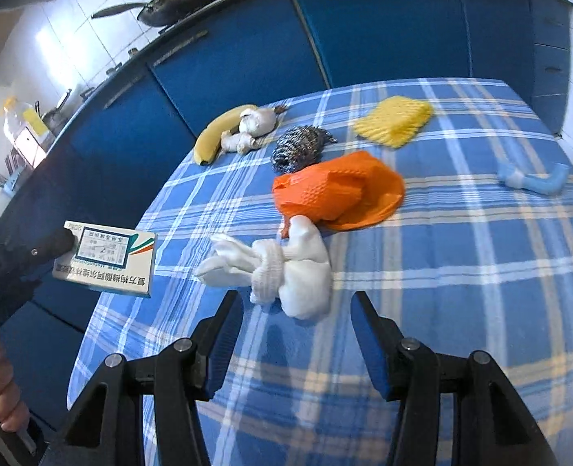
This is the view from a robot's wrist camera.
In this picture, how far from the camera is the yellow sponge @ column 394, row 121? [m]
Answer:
Roughly 0.215 m.
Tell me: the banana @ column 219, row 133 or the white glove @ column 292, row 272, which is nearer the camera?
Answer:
The white glove.
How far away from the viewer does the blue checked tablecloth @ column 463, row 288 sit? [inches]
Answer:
Roughly 4.8 in.
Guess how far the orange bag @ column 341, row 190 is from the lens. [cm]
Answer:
Roughly 15.9 cm.
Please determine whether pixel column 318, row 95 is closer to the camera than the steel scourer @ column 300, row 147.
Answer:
No.
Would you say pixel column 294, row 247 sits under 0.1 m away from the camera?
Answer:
No.
